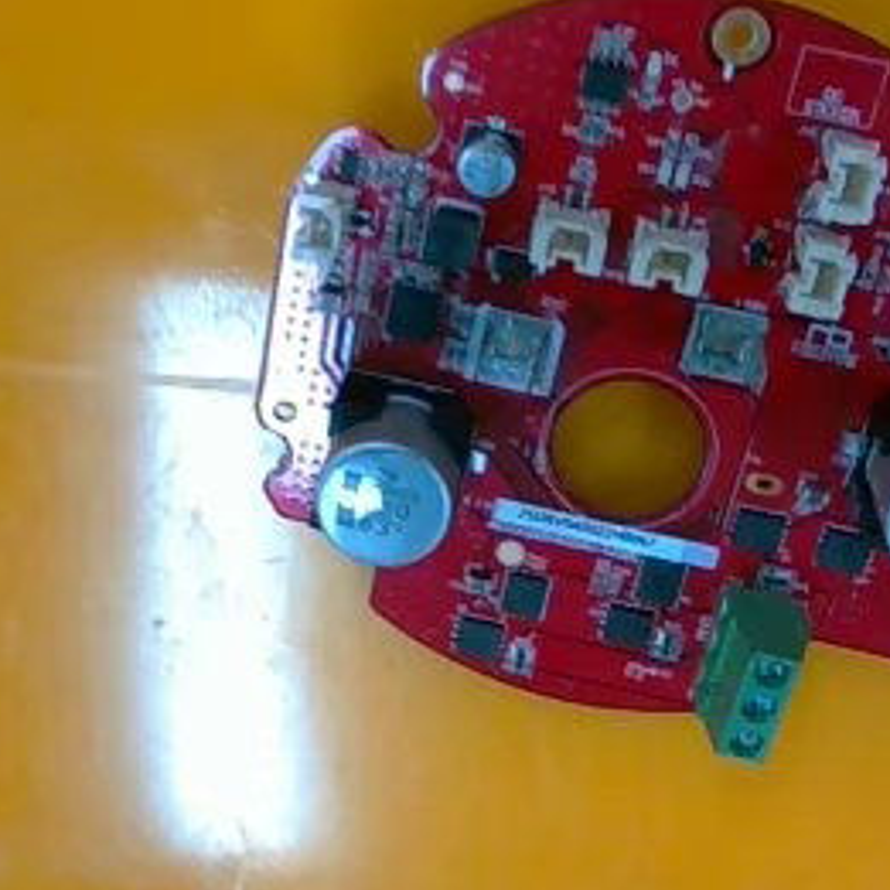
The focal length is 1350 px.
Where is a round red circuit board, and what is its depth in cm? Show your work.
Position in the image: (612, 298)
Endpoints: (558, 695), (781, 4)
Apparent span = sqrt((781 - 558)**2 + (695 - 4)**2) = 726 px
Actual span ~ 9.0 cm
Distance = focal length * actual span / apparent span = 1350 * 9.0 / 726 = 16.7 cm
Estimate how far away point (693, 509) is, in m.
0.163
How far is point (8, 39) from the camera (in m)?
0.168
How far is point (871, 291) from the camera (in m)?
0.149
